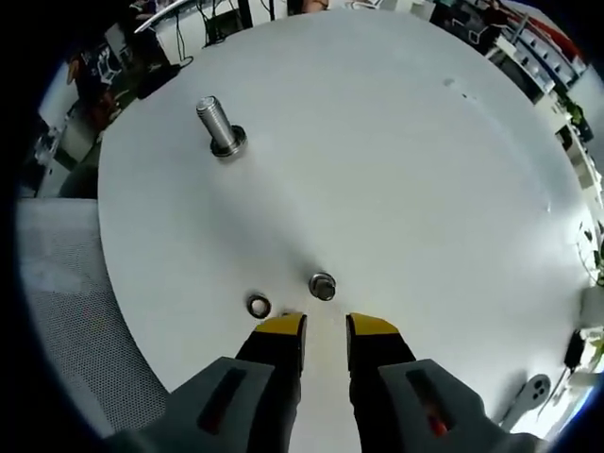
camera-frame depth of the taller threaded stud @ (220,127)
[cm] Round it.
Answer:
13 cm
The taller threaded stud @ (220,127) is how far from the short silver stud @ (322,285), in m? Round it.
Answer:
0.14 m
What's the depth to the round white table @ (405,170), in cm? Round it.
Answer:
17 cm
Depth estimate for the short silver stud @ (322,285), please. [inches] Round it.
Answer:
5 in
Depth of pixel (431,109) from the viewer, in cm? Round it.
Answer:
19 cm
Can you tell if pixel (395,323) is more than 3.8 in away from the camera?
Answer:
Yes
